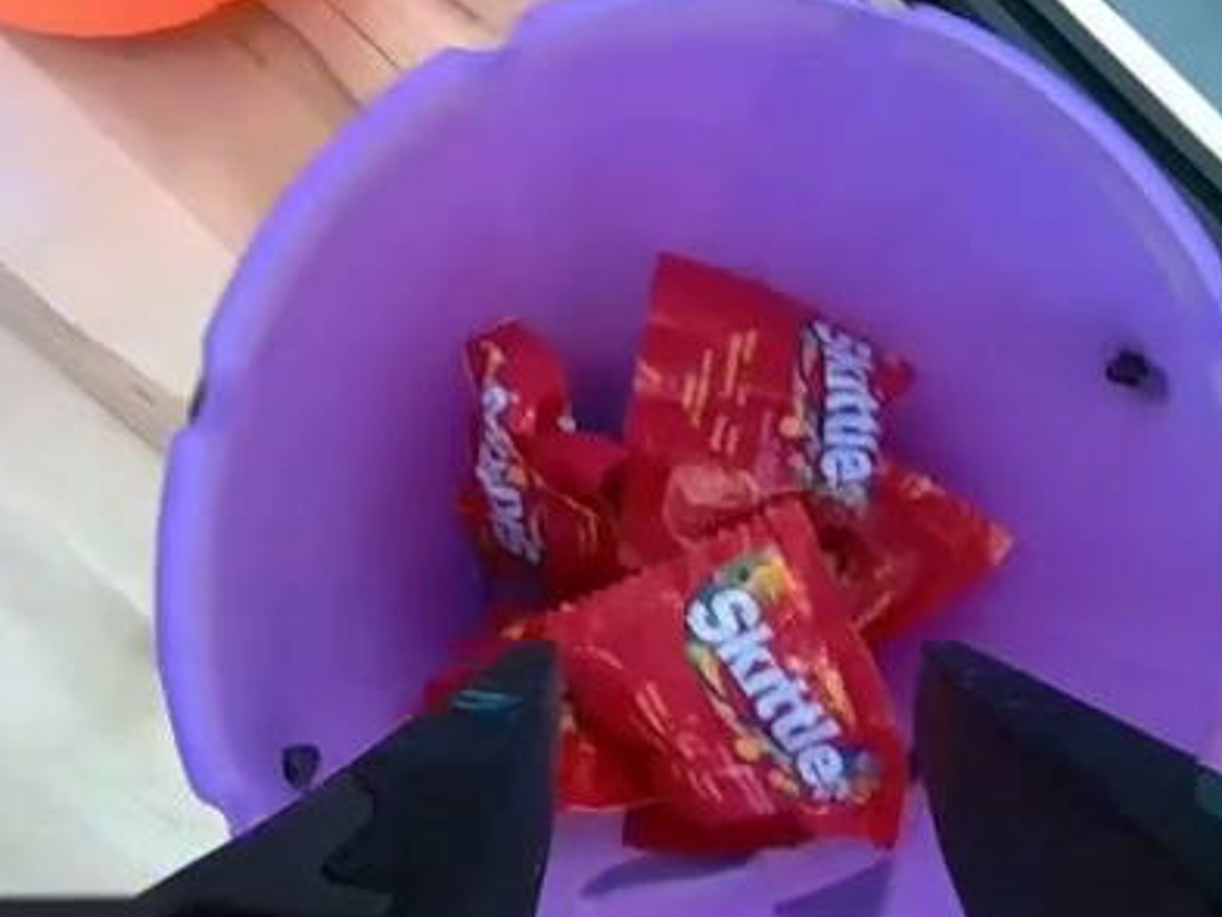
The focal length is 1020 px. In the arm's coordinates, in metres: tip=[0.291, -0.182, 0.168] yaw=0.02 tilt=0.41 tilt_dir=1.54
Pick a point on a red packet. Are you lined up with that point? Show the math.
Red packet: pixel (716, 663)
Where the gripper would land: (704, 634)
Error right in the picture ≈ 0.003 m
Error up in the picture ≈ -0.007 m
Picture right, in the arm's axes = (cos(yaw), sin(yaw)) = (cos(0.02), sin(0.02)) = (1.000, 0.020)
Picture up, in the arm's axes = (-sin(yaw), cos(yaw)) = (-0.020, 1.000)
Move = error right * picture right + error up * picture up = 0.003 * (1.000, 0.020) + (-0.007) * (-0.020, 1.000) = (0.003, -0.007) m
Target = tip + move = (0.291, -0.182) + (0.003, -0.007) = (0.294, -0.189) m
Length of the move = sqrt(0.003^2 + (-0.007)^2) = 0.008 m
Lined up (within 0.02 m)? 0.008 < 0.02, so yes
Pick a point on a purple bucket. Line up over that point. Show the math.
Purple bucket: pixel (744, 122)
Where the gripper would land: (704, 634)
Error right in the picture ≈ 0.005 m
Error up in the picture ≈ 0.094 m
Picture right, in the arm's axes = (cos(yaw), sin(yaw)) = (cos(0.02), sin(0.02)) = (1.000, 0.020)
Picture up, in the arm's axes = (-sin(yaw), cos(yaw)) = (-0.020, 1.000)
Move = error right * picture right + error up * picture up = 0.005 * (1.000, 0.020) + 0.094 * (-0.020, 1.000) = (0.003, 0.094) m
Target = tip + move = (0.291, -0.182) + (0.003, 0.094) = (0.294, -0.088) m
Length of the move = sqrt(0.003^2 + 0.094^2) = 0.094 m
Lined up already (within 0.02 m)? 0.094 >= 0.02, so no
